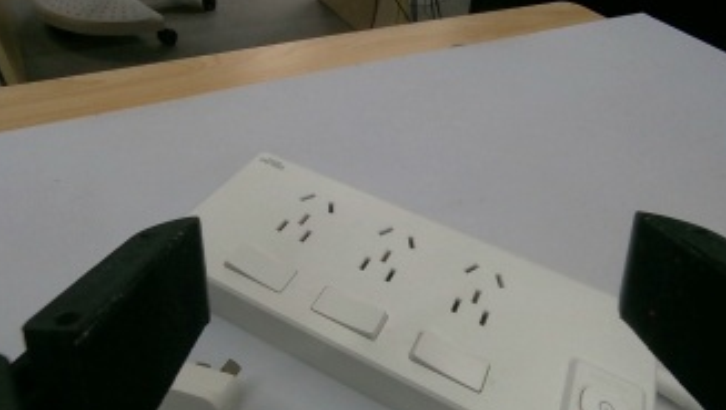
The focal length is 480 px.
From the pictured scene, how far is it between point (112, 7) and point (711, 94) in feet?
5.792

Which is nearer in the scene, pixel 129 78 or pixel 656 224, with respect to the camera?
pixel 656 224

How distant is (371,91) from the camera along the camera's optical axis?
1.239ft

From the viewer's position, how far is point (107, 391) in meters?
0.066

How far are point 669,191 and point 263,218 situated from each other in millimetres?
268

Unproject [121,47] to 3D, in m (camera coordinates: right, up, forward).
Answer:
(-0.838, 0.546, 1.668)

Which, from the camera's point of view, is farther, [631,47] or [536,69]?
[631,47]

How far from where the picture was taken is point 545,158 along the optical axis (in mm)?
333

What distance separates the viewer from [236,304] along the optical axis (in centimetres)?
20.4

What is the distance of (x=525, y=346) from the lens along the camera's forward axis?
0.194m

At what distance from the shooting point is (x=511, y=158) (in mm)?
330

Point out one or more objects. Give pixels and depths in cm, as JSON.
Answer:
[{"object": "power strip", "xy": [427, 309], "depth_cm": 20.3}]

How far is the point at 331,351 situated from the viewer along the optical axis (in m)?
0.190

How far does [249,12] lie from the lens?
78.33 inches

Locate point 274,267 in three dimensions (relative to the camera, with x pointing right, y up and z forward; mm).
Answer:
(-39, -27, 209)

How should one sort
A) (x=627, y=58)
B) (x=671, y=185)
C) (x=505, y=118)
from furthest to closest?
(x=627, y=58)
(x=505, y=118)
(x=671, y=185)

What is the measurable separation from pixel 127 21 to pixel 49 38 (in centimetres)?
31.2

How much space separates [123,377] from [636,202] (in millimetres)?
319
